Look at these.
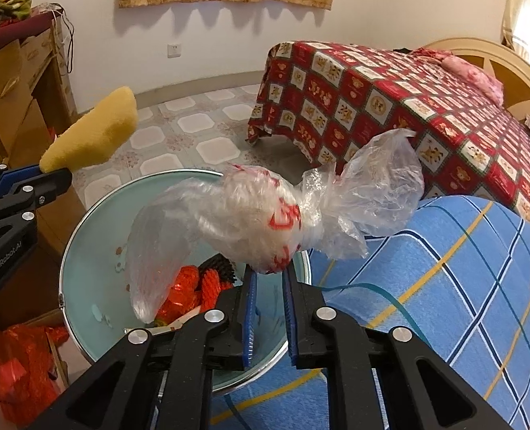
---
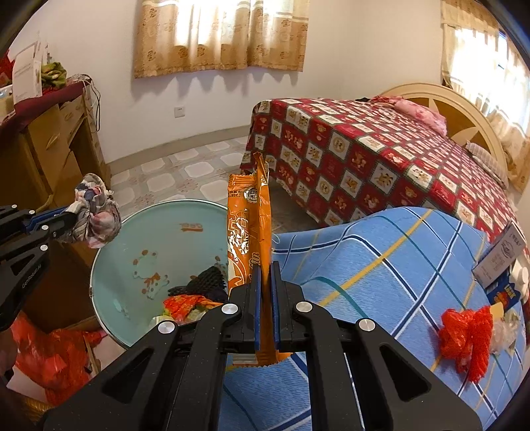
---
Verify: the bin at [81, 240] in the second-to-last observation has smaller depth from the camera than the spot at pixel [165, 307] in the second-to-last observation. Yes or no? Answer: Yes.
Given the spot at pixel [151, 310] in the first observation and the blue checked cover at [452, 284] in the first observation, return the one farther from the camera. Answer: The blue checked cover at [452, 284] in the first observation.
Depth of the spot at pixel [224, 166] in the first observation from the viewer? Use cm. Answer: About 115.0 cm.
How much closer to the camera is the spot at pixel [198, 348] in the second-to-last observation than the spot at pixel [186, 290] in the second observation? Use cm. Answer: 30.3 cm.
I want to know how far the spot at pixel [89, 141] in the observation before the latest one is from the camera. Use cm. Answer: About 12.3 cm.
